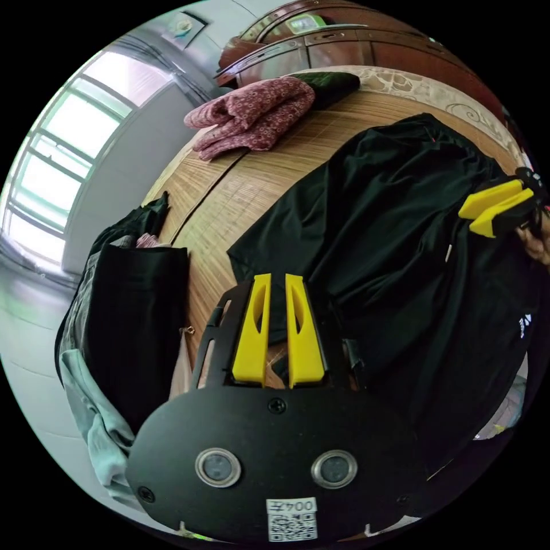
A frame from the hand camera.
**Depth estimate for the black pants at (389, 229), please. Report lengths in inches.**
6.4 in

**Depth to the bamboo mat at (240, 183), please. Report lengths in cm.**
32.3 cm

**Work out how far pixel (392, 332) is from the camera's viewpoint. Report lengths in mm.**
139 mm

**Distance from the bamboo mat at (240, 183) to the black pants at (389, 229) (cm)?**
31.4 cm

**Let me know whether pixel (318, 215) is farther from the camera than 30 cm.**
no

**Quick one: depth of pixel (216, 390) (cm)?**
4.8 cm

